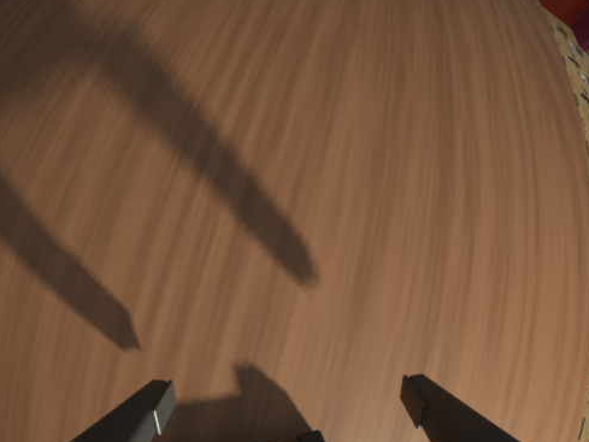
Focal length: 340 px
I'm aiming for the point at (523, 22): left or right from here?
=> Right
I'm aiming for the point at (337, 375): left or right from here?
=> Right
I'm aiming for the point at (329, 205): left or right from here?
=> Right
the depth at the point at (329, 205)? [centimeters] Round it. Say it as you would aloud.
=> Fourteen centimetres
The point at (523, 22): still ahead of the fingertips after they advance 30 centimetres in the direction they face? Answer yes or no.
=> No
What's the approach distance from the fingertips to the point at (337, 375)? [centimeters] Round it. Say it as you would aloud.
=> Two centimetres
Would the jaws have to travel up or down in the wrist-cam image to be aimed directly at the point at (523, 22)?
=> Up
